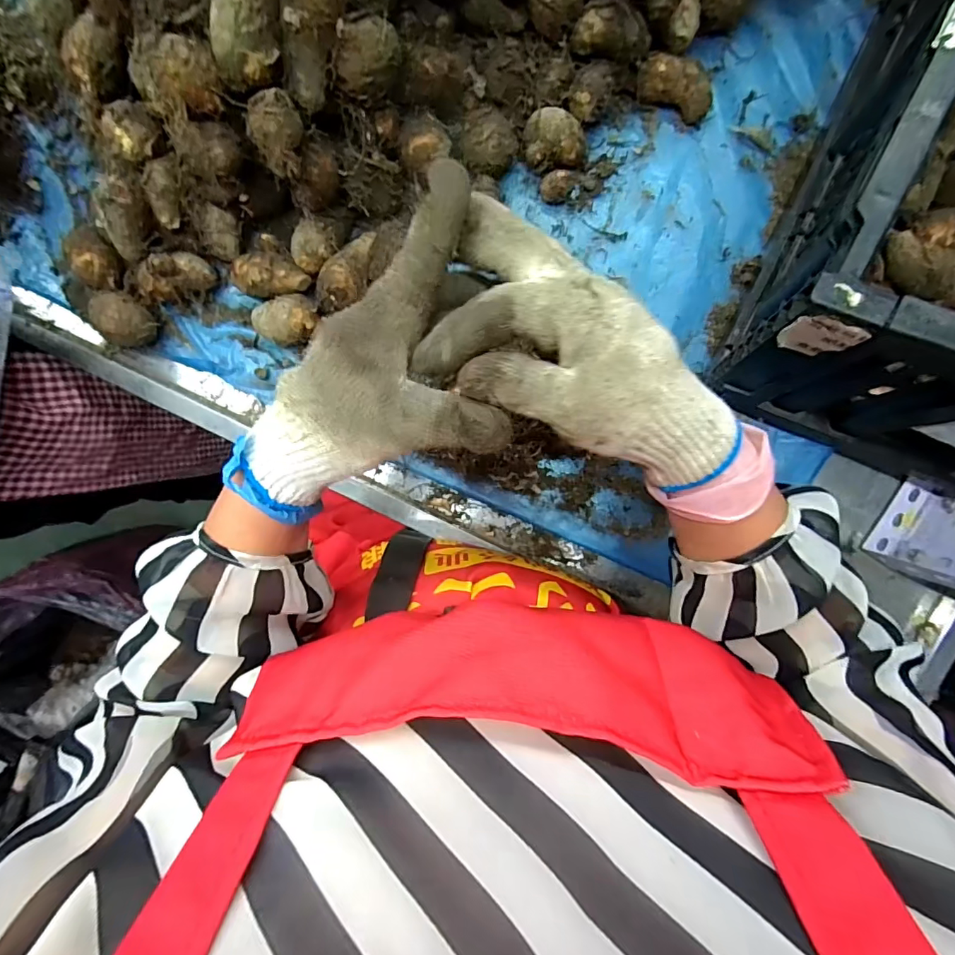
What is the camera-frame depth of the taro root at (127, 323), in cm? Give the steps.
Edges: (94, 292), (148, 346)
Real size parallel to the image plane ≈ 7.0 cm
Apparent size = √((148 − 94)² + (346 − 292)²) = 76 px
Focal length ≈ 480 px
Distance = focal length × real size ÷ apparent size = 480 × 7.0 ÷ 76 = 44.2 cm
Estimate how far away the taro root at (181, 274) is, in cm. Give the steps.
Edges: (133, 281), (217, 274)
Real size parallel to the image plane ≈ 7.6 cm
Apparent size = √((217 − 133)² + (281 − 274)²) = 84 px
Distance = focal length × real size ÷ apparent size = 480 × 7.6 ÷ 84 = 43.4 cm
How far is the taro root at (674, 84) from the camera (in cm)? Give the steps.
Edges: (638, 70), (712, 103)
Real size parallel to the image plane ≈ 6.8 cm
Apparent size = √((712 − 638)² + (103 − 70)²) = 81 px
Distance = focal length × real size ÷ apparent size = 480 × 6.8 ÷ 81 = 40.3 cm
